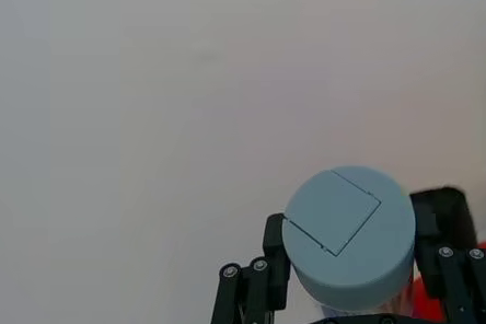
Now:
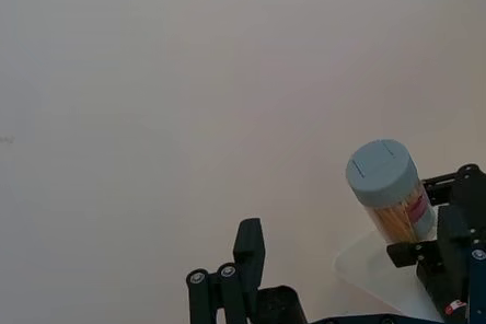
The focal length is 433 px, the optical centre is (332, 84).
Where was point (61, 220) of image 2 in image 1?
[255, 124]
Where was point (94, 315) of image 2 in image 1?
[283, 204]
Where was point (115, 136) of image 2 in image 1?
[291, 53]
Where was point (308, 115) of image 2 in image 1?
[456, 34]
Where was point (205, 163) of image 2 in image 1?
[365, 79]
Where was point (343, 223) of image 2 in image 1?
out of view
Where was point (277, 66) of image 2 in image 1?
out of view
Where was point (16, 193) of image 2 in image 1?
[222, 99]
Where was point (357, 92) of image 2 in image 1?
out of view
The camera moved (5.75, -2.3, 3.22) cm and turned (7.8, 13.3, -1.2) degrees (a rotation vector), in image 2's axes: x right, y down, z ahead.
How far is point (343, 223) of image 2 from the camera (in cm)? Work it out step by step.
Match in image 1: out of view, so can't triangulate
Depth ≈ 56.7 cm
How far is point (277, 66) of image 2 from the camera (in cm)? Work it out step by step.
Match in image 1: out of view, so can't triangulate
Depth ≈ 50.6 cm
